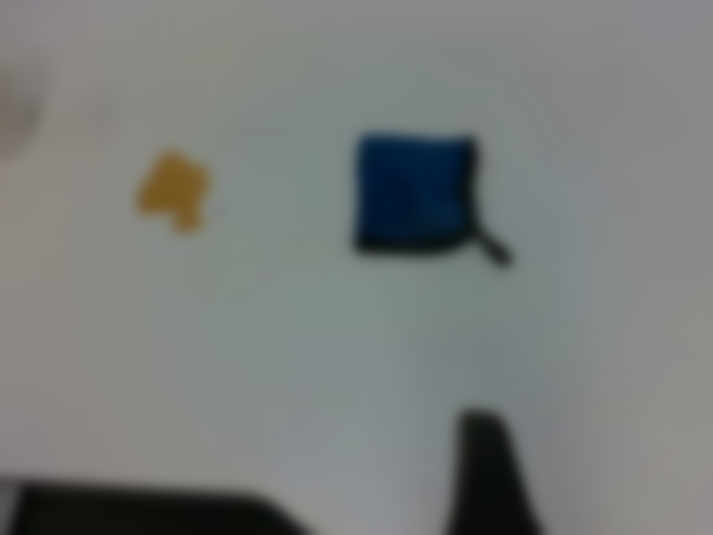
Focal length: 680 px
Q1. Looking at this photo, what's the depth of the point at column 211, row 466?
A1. Roughly 470 mm.

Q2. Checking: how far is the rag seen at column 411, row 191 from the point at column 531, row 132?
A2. Roughly 132 mm.

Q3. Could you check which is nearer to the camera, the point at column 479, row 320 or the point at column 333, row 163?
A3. The point at column 479, row 320.

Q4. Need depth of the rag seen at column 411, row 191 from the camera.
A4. Roughly 582 mm.

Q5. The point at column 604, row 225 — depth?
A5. Roughly 560 mm.

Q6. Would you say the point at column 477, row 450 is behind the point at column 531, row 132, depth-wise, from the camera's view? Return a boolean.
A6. False

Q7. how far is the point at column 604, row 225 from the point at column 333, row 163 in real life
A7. Roughly 238 mm.

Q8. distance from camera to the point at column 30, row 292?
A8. Roughly 556 mm.

